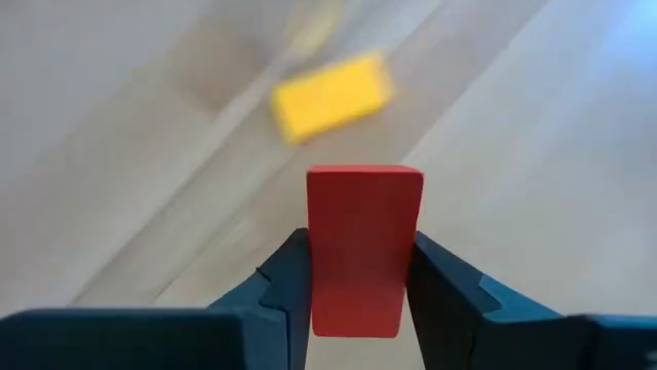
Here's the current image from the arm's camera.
The image puts the point at (216,236) at a depth of 17.9 cm.
The red block at (361,247) appears at a camera distance of 9.1 cm.
From where the picture was taken, the point at (627,287) is about 22.3 cm away.
Relative to the camera, the point at (340,137) sits at a depth of 19.6 cm.
In this image, the depth of the point at (315,119) is roughly 18.0 cm.
A string stretched from the red block at (361,247) to the point at (216,236) would measure 11.3 cm.
The front-to-back separation from the point at (630,342) back to the point at (302,290) is 3.2 cm.
